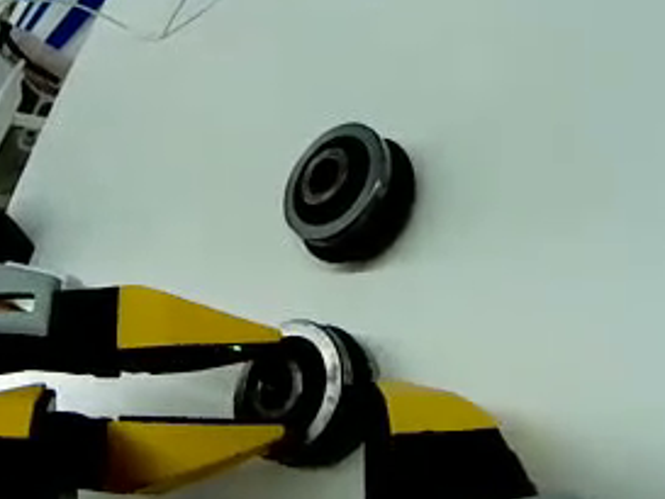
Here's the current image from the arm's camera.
Pixel column 515, row 300 sits 0.13 meters from the camera.
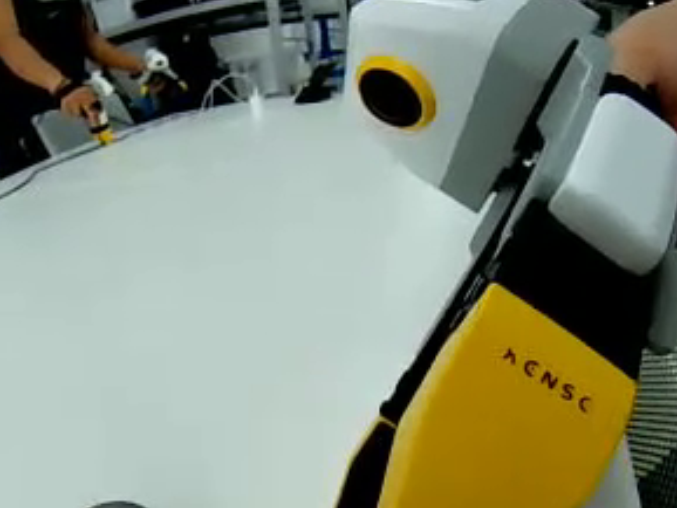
Pixel column 284, row 55 sits 2.29 meters from the camera.
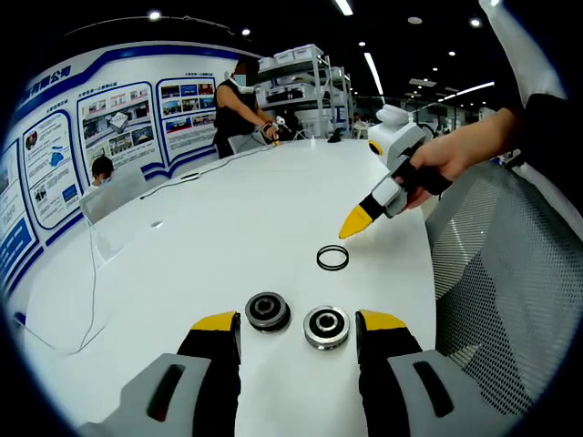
Pixel column 266, row 173 sits 0.70 meters from the camera.
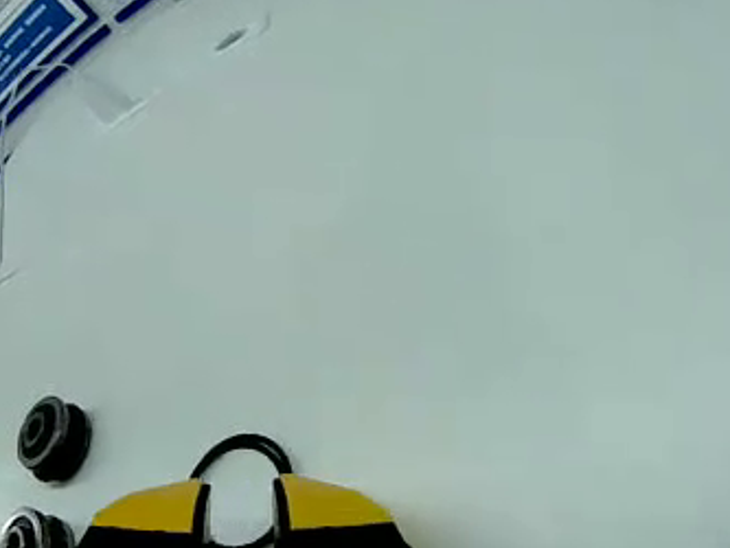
Pixel column 347, row 358 sits 0.16 meters from the camera.
